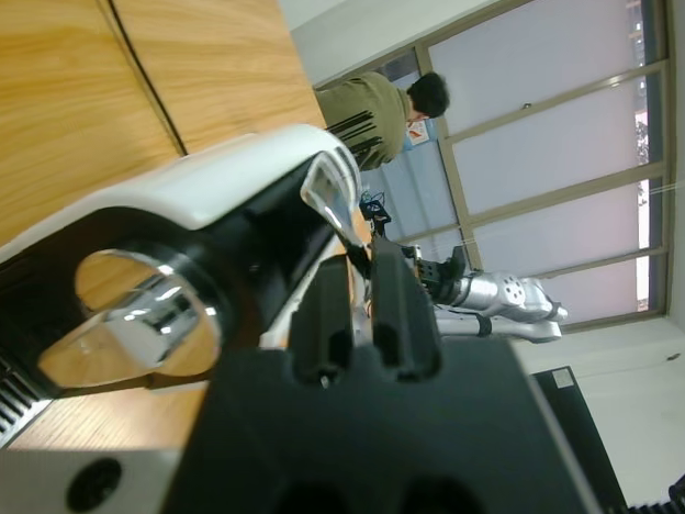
Input: What is the depth value of the surface at (x=99, y=193)?
Output: 0.4 feet
Input: For the log: distance between the surface at (x=548, y=253) and the surface at (x=674, y=293)?
Output: 3.2 feet
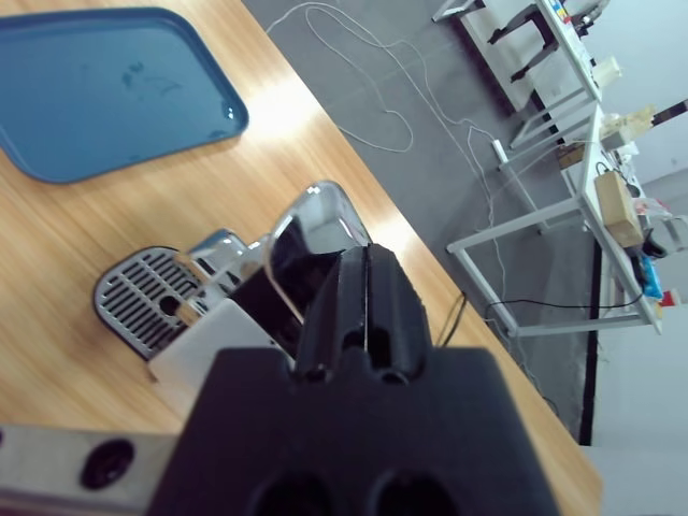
Input: What is the depth value of the surface at (x=126, y=211)?
Output: 1.0 feet
Input: For the log: distance between the surface at (x=469, y=116) and the surface at (x=515, y=120)?
Output: 3.1 feet
